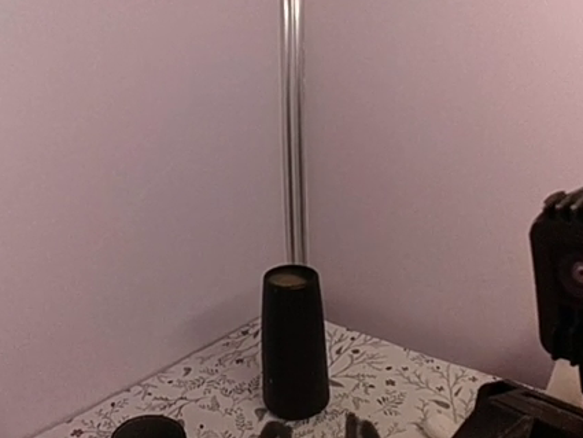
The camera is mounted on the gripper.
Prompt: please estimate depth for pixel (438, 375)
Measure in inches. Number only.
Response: 27.8

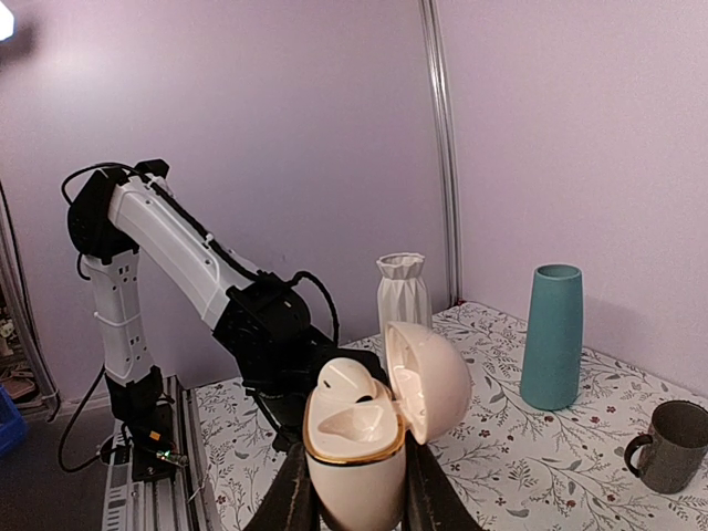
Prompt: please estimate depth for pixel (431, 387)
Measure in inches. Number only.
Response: 2.7

